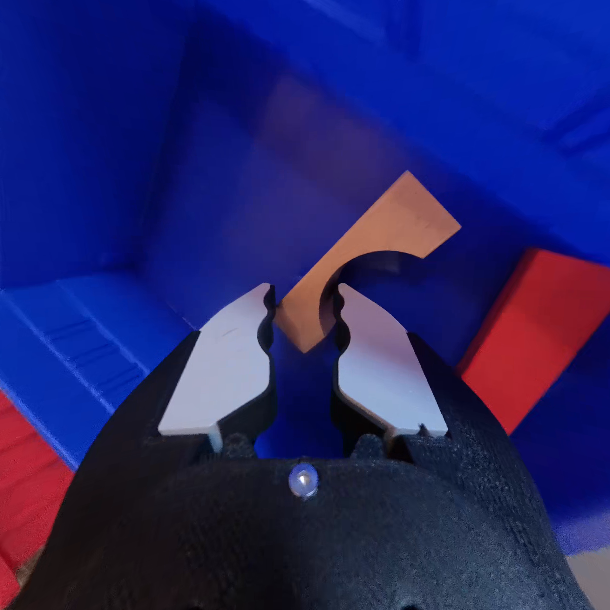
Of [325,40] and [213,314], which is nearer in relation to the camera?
[325,40]

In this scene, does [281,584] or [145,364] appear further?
[145,364]

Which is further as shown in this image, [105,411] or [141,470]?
[105,411]

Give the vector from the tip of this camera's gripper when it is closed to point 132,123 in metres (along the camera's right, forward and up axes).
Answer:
(-0.099, 0.003, 0.096)

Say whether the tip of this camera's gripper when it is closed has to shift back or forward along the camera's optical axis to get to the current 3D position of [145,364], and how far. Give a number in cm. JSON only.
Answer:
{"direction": "forward", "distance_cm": 2.4}

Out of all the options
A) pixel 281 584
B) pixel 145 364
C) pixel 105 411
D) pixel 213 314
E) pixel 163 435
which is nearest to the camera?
pixel 281 584

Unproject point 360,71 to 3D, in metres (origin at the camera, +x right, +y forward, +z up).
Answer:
(0.020, 0.091, 0.083)

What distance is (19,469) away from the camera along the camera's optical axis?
231 mm

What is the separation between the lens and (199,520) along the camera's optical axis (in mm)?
44

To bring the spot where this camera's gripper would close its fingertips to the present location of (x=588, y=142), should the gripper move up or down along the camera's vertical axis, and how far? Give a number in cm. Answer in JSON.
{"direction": "up", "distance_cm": 2.7}

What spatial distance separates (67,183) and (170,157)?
0.06 metres

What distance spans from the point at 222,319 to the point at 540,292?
12.4cm

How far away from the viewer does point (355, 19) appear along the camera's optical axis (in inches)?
2.75

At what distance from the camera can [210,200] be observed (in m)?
0.17

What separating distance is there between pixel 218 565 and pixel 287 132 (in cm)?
16.3

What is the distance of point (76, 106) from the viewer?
0.13 m

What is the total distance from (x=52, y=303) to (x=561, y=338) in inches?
10.78

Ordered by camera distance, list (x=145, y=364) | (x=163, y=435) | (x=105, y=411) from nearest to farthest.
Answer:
(x=163, y=435)
(x=105, y=411)
(x=145, y=364)

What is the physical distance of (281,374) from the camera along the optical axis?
18.5 cm

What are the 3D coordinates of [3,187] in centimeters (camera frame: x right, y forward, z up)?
(-15.0, 12.8, 5.9)

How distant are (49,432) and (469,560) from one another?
0.571 ft

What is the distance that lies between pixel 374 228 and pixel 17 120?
0.550ft

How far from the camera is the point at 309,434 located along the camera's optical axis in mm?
190

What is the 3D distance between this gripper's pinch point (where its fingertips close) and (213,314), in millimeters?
87

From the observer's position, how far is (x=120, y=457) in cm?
5.6

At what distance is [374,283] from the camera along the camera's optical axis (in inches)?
5.51

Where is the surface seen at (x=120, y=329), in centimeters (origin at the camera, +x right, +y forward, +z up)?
(-12.7, 17.6, -1.7)
